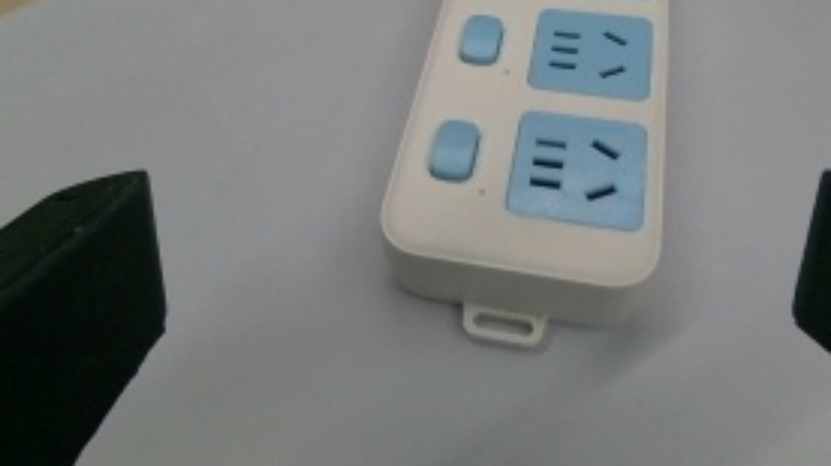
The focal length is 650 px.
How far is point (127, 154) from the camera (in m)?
0.223
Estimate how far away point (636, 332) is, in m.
0.176
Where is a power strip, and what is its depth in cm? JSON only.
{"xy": [522, 208], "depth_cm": 16.6}
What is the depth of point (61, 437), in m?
0.071
